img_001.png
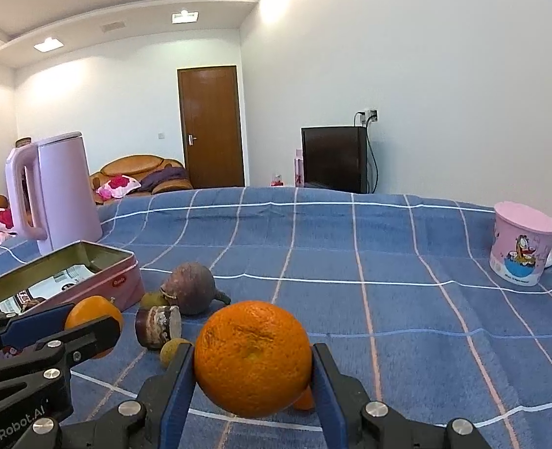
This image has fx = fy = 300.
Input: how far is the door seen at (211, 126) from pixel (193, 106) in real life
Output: ~40 centimetres
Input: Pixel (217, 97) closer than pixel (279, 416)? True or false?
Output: false
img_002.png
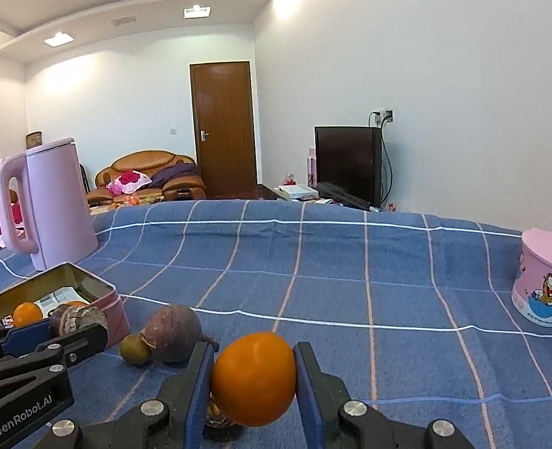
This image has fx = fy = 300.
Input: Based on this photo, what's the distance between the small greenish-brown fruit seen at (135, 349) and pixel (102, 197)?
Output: They're about 336 centimetres apart.
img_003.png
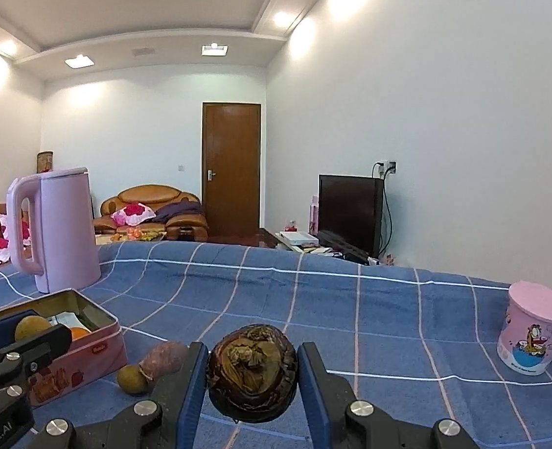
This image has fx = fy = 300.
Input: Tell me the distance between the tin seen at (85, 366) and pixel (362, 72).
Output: About 220 centimetres apart.
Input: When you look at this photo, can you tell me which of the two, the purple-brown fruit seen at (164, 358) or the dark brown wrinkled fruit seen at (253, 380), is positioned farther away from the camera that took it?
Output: The purple-brown fruit, I'd say.
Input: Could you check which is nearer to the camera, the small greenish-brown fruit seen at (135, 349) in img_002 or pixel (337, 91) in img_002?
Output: It's the small greenish-brown fruit seen at (135, 349) in img_002.
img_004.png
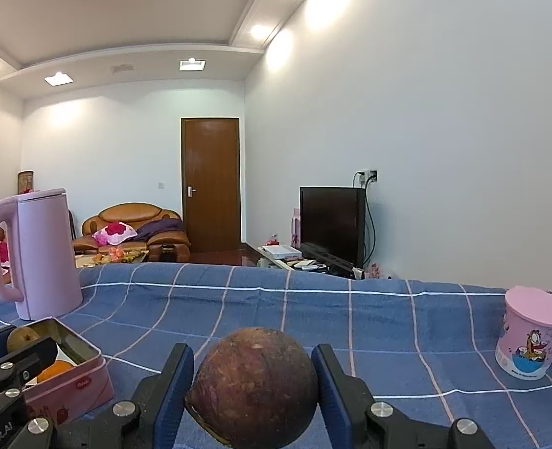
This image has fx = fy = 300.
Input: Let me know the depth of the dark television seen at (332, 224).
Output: About 186 centimetres.
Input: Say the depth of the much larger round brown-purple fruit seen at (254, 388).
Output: The much larger round brown-purple fruit seen at (254, 388) sits about 8 centimetres away.
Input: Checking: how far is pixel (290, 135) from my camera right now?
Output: That's 283 centimetres.
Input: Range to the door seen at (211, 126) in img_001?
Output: About 421 centimetres.
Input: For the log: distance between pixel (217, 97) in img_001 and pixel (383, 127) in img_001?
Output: They're about 322 centimetres apart.
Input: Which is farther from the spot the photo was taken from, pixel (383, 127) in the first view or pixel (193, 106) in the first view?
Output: I'd go with pixel (193, 106) in the first view.
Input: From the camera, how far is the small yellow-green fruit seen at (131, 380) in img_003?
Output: I'd say 21 centimetres.
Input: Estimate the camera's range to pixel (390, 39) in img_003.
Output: 151 centimetres from the camera.
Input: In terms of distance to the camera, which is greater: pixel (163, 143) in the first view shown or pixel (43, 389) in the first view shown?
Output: Pixel (163, 143) in the first view shown, I'd say.
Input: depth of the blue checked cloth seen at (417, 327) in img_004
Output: About 35 centimetres from the camera.
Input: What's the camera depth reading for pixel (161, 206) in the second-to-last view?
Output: Its depth is about 373 centimetres.
